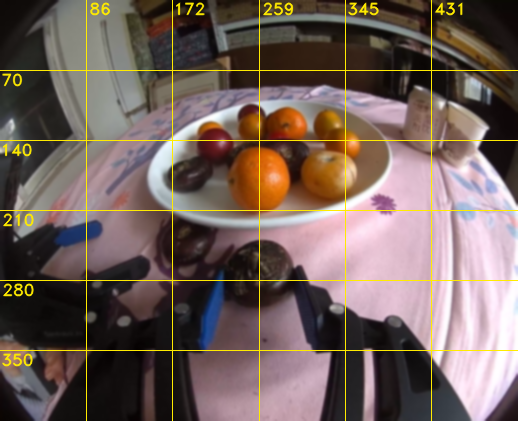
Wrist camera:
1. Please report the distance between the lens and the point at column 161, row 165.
7.6 inches
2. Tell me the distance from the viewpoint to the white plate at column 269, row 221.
4.3 inches
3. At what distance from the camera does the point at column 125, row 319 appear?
2.5 inches
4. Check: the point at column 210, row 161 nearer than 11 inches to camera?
Yes
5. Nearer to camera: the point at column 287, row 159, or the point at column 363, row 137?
The point at column 287, row 159
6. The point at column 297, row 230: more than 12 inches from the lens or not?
No
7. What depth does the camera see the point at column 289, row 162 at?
6.2 inches
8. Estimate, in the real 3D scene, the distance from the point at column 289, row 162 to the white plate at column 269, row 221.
2.8 inches
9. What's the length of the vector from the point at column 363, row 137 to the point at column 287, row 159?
4.2 inches
